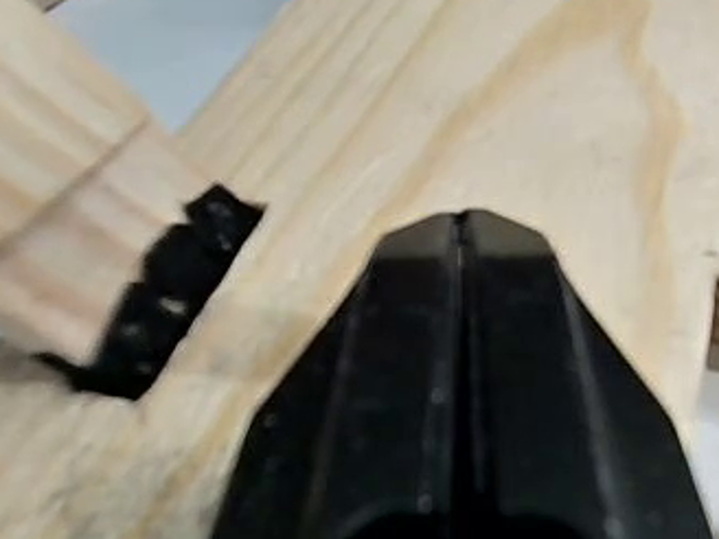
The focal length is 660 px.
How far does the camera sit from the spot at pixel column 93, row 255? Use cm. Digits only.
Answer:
10.2
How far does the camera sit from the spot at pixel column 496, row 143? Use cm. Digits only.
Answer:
11.9
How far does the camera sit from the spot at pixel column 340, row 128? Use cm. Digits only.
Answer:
13.4
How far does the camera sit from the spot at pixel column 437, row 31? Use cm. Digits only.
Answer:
14.7
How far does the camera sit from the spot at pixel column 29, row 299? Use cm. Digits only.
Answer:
9.6
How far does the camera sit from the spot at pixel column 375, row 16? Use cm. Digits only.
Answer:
15.9
